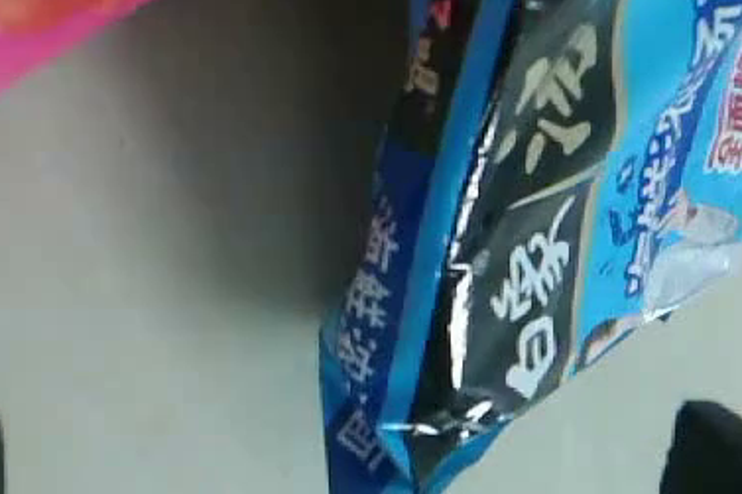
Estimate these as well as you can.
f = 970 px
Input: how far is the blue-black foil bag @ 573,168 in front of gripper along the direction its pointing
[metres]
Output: 0.058
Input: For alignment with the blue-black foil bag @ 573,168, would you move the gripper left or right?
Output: right
